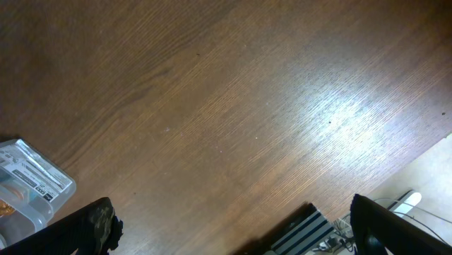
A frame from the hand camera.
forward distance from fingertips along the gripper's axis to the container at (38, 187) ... 16.0 cm.
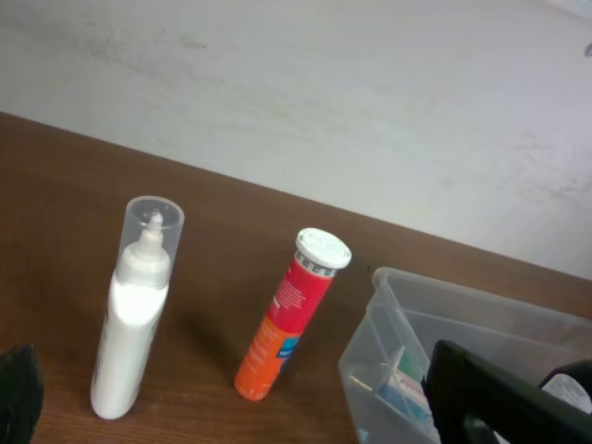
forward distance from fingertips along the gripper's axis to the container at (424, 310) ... 19.2 cm.
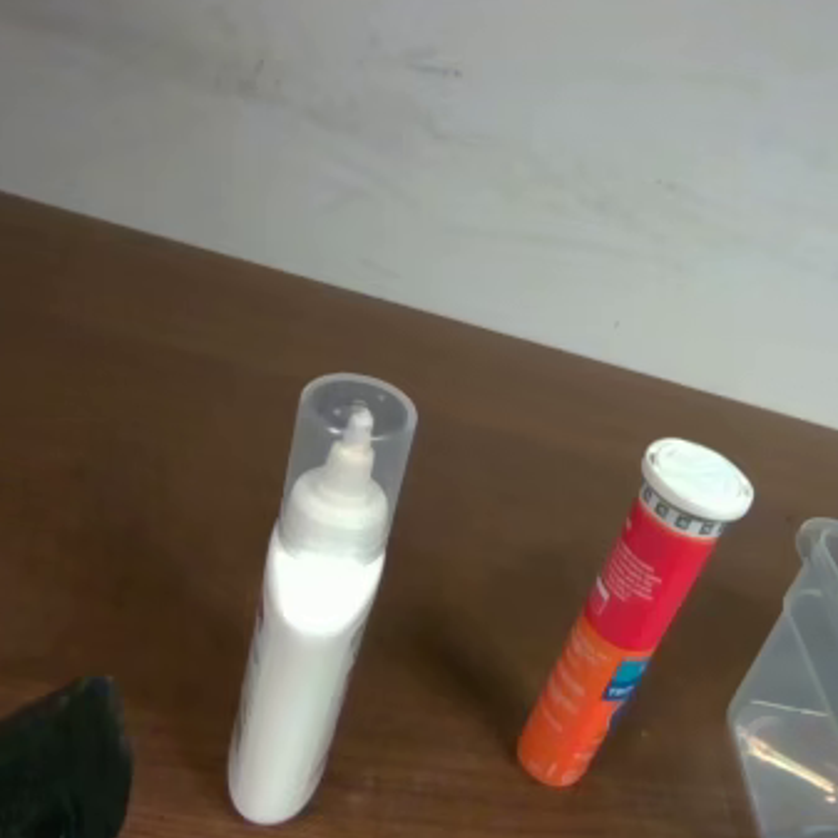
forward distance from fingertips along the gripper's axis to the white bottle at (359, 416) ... 11.0 cm.
